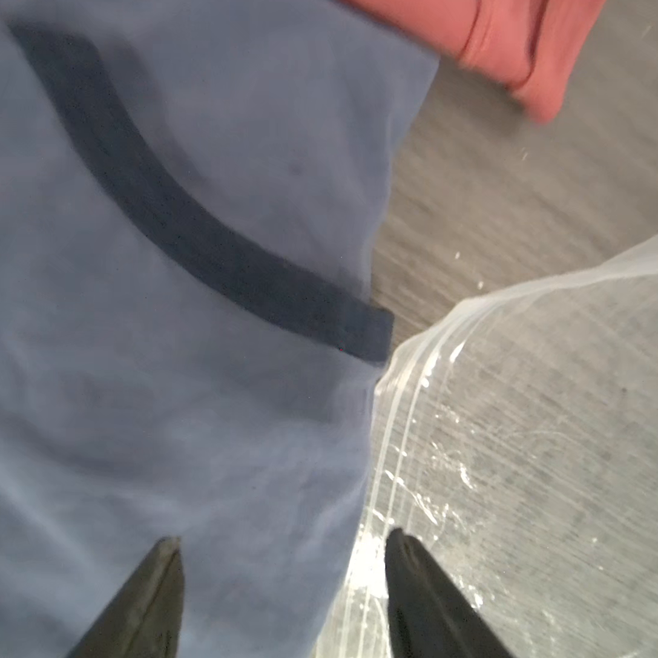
<question>Left or right: where is the red garment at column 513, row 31 relative to the jaws? Answer in JSON.</question>
<answer>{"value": "right"}</answer>
<question>How much further along its pointing direction must the tool tip go to reach the level of the red garment in mm? Answer in JSON.</question>
<answer>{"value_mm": 103}</answer>
